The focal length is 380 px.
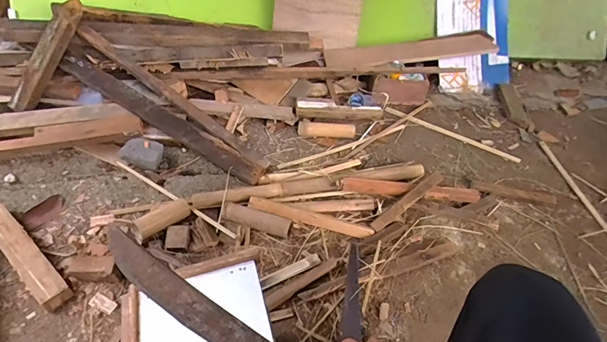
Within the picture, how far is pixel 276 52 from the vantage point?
1192 millimetres

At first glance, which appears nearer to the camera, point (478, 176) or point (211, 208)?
point (211, 208)

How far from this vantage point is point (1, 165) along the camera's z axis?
3.590 feet

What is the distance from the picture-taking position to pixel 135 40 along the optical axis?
3.887 feet

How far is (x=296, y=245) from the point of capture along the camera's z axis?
3.203 feet

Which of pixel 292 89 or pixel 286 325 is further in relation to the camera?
pixel 292 89

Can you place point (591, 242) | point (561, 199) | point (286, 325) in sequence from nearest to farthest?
point (286, 325)
point (591, 242)
point (561, 199)

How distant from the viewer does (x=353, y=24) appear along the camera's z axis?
4.419ft

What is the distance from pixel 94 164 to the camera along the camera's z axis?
1.138m

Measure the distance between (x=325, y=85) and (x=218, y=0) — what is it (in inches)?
20.88

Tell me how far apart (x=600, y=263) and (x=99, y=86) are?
1.540 metres

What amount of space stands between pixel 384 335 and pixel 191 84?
98.5cm

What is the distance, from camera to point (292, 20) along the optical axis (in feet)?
4.502

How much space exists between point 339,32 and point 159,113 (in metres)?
0.698

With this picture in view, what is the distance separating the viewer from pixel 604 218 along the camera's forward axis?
122.6 centimetres

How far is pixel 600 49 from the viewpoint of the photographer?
214.6cm

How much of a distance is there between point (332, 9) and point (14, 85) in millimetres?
1047

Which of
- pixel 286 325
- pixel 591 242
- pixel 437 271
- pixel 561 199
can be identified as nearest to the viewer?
pixel 286 325

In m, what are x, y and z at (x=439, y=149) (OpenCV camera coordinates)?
(0.460, -0.072, 1.280)

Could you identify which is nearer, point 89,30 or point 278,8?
point 89,30

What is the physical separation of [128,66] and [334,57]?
26.68 inches

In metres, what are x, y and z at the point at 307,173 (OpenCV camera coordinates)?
(0.012, 0.008, 1.081)

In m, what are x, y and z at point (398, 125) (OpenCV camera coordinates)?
(0.330, -0.159, 1.314)
